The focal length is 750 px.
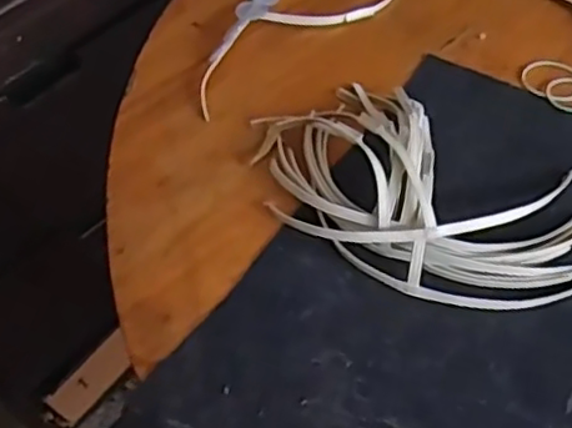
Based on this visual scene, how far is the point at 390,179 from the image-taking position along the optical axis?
43.8 cm

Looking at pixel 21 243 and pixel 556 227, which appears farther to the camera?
pixel 21 243

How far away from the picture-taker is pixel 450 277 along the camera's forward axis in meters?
0.42

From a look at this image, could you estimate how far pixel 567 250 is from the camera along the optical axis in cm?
43.0

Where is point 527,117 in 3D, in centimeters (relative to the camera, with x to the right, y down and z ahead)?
(16.4, -6.5, 50.4)

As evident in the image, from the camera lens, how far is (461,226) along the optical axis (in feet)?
1.41

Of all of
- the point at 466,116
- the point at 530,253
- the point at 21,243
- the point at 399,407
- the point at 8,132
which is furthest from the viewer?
the point at 21,243

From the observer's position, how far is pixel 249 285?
44.5cm

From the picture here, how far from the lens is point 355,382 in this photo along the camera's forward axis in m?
0.40

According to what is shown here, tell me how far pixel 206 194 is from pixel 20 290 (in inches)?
16.43

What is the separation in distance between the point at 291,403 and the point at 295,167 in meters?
0.16

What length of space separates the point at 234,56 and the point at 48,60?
0.24 m

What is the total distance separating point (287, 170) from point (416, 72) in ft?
0.43

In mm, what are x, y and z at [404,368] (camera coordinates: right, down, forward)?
(63, 82, 399)

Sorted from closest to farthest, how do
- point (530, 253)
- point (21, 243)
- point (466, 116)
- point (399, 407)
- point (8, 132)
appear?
point (399, 407) < point (530, 253) < point (466, 116) < point (8, 132) < point (21, 243)

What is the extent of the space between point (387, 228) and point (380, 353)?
0.240ft

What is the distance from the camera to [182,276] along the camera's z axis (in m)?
0.45

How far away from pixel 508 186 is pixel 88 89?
47.3 centimetres

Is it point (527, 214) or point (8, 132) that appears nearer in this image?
point (527, 214)

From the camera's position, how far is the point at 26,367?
90.5 centimetres

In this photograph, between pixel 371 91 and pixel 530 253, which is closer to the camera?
pixel 530 253

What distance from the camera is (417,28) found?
0.57 metres

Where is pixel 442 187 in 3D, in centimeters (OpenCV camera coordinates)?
(9.4, -1.6, 44.9)
